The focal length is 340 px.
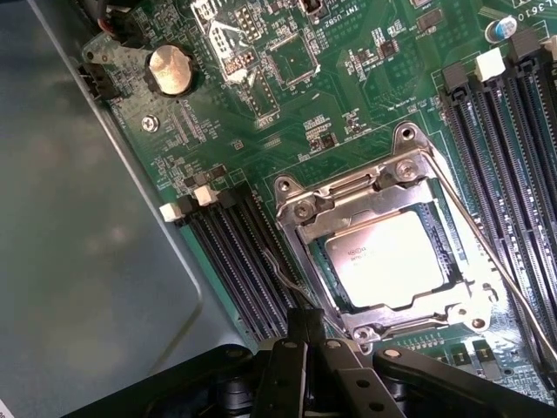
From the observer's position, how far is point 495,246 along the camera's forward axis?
14.1 centimetres

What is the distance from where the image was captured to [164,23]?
0.14 metres

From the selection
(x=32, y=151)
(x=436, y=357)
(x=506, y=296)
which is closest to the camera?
(x=32, y=151)

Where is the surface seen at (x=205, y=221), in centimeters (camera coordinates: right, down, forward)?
(-3.6, 0.4, 16.9)

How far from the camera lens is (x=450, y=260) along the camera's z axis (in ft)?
0.48

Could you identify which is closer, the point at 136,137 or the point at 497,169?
the point at 497,169

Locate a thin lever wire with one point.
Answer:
[296, 288]

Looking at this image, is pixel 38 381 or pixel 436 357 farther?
pixel 436 357

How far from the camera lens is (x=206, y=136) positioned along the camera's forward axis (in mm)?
158

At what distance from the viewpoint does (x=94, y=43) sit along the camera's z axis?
15.5cm

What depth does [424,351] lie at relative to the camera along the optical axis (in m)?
0.17

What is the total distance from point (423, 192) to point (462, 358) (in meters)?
0.09

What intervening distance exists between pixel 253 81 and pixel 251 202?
5.3cm

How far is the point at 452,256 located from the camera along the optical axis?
146 millimetres

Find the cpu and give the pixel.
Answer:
[389,262]

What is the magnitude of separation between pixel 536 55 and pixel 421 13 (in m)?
0.04

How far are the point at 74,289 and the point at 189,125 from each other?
83 millimetres

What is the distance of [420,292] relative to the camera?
0.15 metres

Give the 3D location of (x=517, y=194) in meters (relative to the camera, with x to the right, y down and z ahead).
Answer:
(0.093, -0.007, 0.131)

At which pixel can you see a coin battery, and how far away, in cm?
[171,70], 14.5 cm
